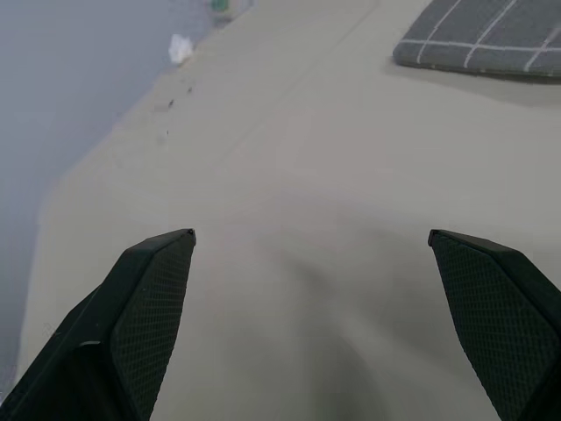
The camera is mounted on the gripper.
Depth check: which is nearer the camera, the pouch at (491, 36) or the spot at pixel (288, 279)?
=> the spot at pixel (288, 279)
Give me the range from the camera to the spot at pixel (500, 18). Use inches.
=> approx. 7.3 inches
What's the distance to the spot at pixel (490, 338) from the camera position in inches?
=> approx. 2.9 inches
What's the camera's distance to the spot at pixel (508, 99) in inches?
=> approx. 6.5 inches
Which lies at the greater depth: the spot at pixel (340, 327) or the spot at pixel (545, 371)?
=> the spot at pixel (340, 327)
